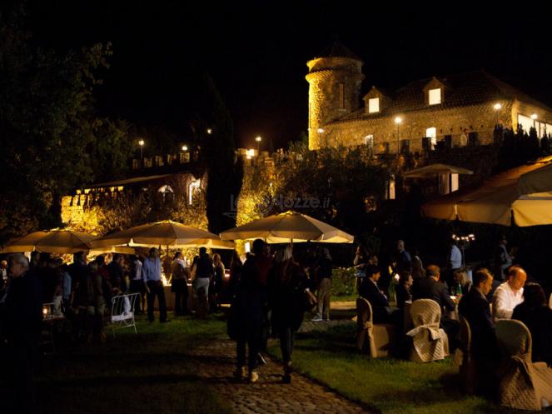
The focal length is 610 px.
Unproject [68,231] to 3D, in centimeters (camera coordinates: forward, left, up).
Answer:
(1652, 563, -66)

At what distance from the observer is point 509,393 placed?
639 centimetres

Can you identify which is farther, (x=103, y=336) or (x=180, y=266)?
(x=180, y=266)

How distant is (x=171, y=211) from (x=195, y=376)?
24192mm

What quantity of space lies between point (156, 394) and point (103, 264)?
762 cm

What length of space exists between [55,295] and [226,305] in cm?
582

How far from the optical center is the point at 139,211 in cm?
3306

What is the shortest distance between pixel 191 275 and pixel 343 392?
32.6 ft

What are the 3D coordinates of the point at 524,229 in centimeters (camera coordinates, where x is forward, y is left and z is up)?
(1828, -749, -68)

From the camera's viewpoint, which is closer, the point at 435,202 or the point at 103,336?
the point at 435,202

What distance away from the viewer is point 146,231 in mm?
14453

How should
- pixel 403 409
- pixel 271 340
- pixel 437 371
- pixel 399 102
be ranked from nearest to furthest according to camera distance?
pixel 403 409 < pixel 437 371 < pixel 271 340 < pixel 399 102

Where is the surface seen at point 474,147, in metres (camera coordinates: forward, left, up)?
(27.50, -8.96, 2.67)

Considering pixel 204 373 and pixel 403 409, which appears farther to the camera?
pixel 204 373

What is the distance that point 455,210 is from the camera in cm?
834

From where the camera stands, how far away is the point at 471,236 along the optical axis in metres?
22.6

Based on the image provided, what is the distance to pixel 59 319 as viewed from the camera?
9867mm

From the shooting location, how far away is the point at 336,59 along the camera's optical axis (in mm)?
37437

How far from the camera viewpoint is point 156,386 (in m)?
7.57

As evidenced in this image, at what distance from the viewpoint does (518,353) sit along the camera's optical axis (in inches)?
248

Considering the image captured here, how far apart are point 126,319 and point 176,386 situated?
18.0 ft

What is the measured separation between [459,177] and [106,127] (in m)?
26.1

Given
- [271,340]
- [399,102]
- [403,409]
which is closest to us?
[403,409]
